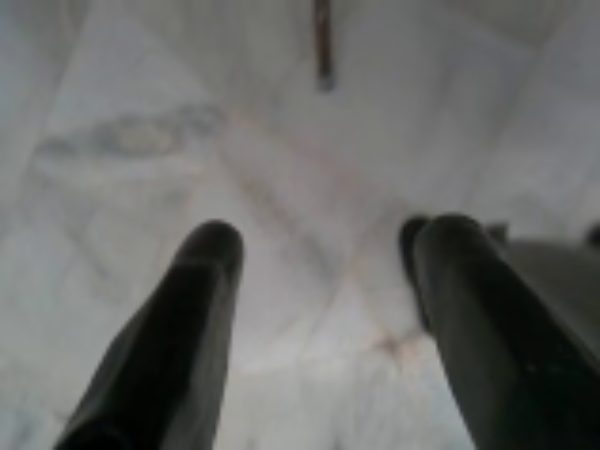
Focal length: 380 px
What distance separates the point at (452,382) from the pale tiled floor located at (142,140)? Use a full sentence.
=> As the crow flies, the point at (452,382) to the pale tiled floor located at (142,140) is 67.6 cm.
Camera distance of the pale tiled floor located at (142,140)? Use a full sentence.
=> Measured from the camera, the pale tiled floor located at (142,140) is 65.6 cm away.
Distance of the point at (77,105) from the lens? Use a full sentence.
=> In camera coordinates, the point at (77,105) has a depth of 67.8 cm.
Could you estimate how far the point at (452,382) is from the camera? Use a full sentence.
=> The point at (452,382) lies at roughly 8.1 cm from the camera.
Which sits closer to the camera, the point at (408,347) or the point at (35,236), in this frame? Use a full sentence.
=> In the comparison between the point at (408,347) and the point at (35,236), the closer to the camera is the point at (408,347).
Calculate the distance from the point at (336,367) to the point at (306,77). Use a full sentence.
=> The segment joining the point at (336,367) and the point at (306,77) has a length of 47.2 cm.
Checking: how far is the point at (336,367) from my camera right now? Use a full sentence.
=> From the lens, the point at (336,367) is about 62.9 cm away.
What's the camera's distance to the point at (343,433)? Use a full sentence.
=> Relative to the camera, the point at (343,433) sits at a depth of 63.5 cm.
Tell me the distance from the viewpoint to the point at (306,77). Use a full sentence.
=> From where the picture was taken, the point at (306,77) is about 59.7 cm away.
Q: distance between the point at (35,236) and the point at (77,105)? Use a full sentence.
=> The real-world distance between the point at (35,236) and the point at (77,105) is approximately 25.7 cm.
